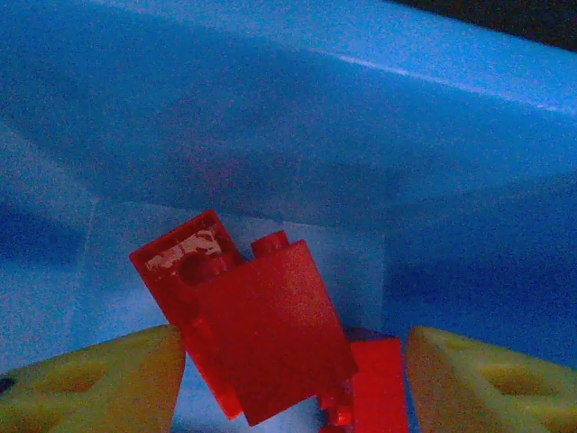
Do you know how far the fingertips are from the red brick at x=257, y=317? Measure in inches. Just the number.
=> 0.5
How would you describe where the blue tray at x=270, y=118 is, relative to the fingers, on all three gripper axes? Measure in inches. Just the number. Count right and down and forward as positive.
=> (-0.2, -2.3, 0.1)
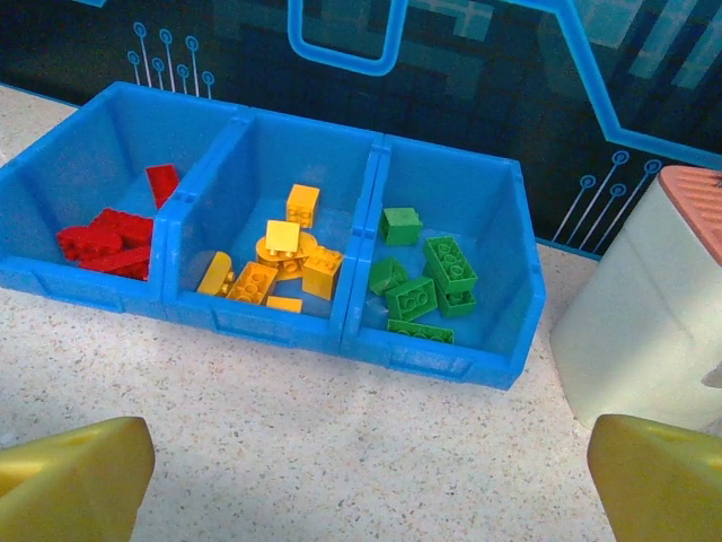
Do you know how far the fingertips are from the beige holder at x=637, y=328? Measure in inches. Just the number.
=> 12.3
